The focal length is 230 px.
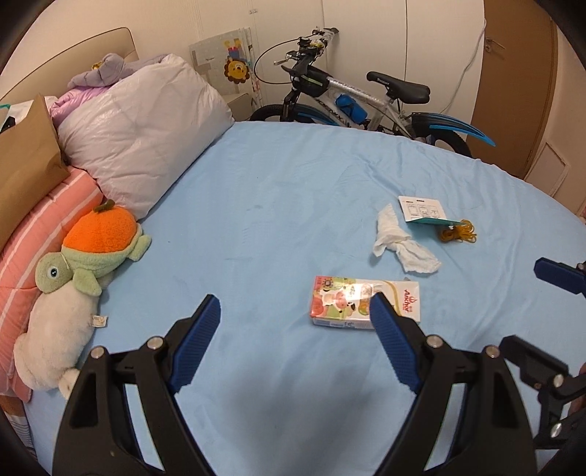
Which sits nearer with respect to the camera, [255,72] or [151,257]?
[151,257]

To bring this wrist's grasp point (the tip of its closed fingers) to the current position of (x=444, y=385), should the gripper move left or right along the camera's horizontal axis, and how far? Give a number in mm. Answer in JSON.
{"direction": "right", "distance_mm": 46}

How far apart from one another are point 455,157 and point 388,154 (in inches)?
8.13

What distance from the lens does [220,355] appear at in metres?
0.225

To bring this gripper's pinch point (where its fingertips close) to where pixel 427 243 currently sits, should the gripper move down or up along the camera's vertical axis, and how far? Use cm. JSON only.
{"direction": "up", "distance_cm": 2.6}

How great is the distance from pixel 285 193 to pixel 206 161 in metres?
0.261

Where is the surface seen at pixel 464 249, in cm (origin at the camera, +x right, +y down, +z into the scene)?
(26.8, 1.8, 28.0)

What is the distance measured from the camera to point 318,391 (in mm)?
192

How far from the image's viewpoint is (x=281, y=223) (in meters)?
0.350

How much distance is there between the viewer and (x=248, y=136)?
581 millimetres

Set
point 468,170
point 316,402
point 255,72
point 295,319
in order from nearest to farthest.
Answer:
point 316,402
point 295,319
point 468,170
point 255,72

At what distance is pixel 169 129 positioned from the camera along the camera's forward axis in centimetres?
40.0

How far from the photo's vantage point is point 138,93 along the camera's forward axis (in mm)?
318

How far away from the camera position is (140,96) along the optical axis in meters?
0.323

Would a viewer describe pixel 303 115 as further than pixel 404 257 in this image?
Yes

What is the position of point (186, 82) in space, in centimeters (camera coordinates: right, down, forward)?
(-27.5, -39.8, 42.4)

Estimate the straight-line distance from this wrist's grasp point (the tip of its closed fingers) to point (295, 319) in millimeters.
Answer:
133

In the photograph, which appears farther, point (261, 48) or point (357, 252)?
point (261, 48)

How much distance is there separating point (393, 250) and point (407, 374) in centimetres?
24.9

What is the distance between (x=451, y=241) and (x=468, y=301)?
0.104m

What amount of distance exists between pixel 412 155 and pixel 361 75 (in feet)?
2.372

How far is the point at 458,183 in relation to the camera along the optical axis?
37.8 cm

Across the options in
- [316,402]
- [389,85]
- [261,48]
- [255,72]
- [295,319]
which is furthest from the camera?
[255,72]

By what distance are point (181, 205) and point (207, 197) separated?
6.0 cm

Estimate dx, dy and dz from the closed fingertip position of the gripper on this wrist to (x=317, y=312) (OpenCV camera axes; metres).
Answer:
(0.024, 0.041, 0.089)

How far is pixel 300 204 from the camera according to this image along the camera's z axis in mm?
373

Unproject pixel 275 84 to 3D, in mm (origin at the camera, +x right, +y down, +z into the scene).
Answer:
(-110, -880, 1066)
